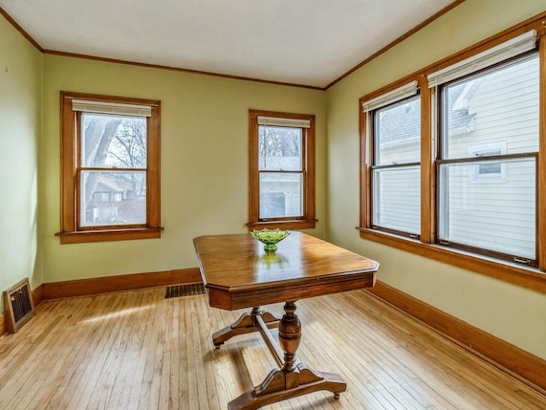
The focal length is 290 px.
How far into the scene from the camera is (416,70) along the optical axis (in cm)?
258

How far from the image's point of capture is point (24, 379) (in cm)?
197

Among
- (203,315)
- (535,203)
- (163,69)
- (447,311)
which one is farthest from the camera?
(163,69)

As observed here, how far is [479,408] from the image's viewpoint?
1.59 m

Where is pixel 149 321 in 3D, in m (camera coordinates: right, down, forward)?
(-1.13, 1.07, 2.77)

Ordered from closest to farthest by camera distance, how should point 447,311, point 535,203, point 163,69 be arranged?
point 535,203 → point 447,311 → point 163,69

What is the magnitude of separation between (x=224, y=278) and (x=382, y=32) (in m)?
2.62

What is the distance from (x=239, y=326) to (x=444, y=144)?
229 centimetres

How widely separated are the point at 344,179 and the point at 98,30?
305cm

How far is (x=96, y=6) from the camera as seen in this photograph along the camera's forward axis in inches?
92.3

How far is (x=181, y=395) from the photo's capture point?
1793 mm

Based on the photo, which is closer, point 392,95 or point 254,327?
point 254,327

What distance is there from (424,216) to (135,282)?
3243mm

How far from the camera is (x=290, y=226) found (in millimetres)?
4101

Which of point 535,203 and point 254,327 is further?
point 254,327

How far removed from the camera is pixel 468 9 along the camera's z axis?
208cm

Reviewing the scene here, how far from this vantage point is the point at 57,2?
2315mm

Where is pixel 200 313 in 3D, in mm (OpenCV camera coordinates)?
(-698, 1055, 2897)

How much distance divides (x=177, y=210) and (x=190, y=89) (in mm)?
1517

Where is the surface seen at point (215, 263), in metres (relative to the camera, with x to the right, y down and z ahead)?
(-0.33, 0.34, 1.74)

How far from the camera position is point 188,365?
2079 mm

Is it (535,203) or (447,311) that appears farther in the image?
(447,311)

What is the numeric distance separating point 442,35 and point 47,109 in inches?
155
